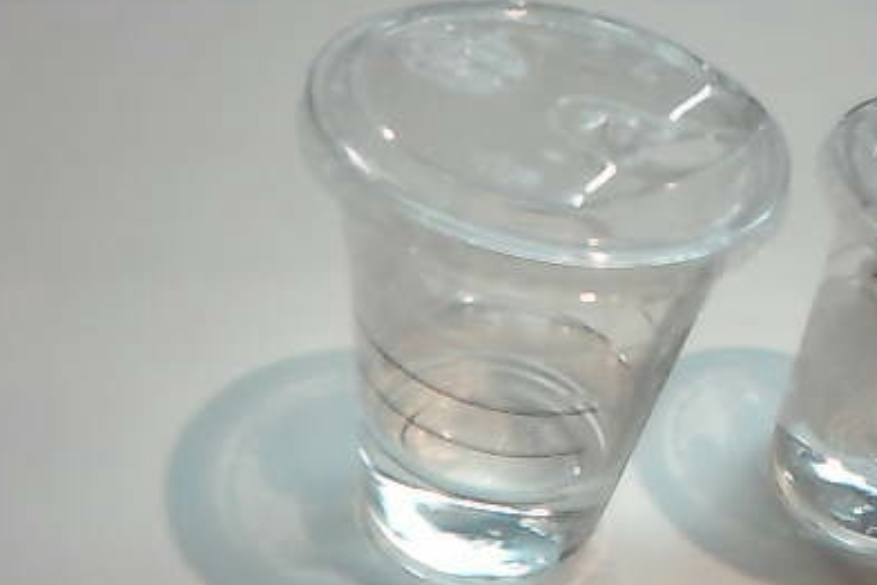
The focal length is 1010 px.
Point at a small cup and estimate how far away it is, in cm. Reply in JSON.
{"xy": [547, 175], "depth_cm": 18.7}
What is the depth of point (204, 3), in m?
0.460
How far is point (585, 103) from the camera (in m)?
0.203
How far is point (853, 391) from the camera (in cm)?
26.3
